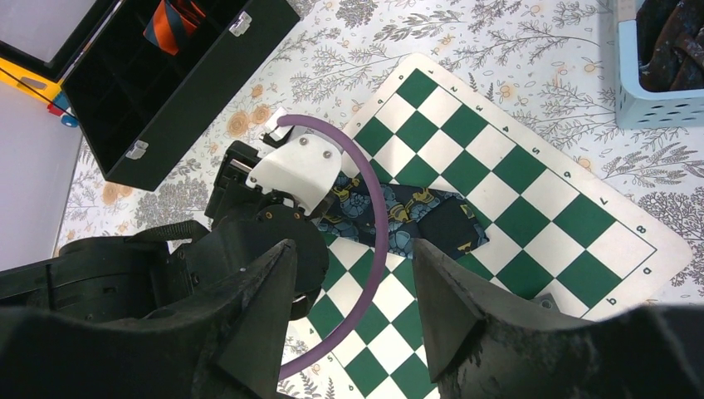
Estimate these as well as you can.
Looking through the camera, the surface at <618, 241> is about 0.313 m away.
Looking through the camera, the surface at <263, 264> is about 0.114 m away.
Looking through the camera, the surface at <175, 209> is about 0.540 m away.
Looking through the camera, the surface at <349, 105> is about 0.450 m away.
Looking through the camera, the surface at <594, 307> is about 0.311 m away.
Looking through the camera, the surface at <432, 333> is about 0.116 m away.
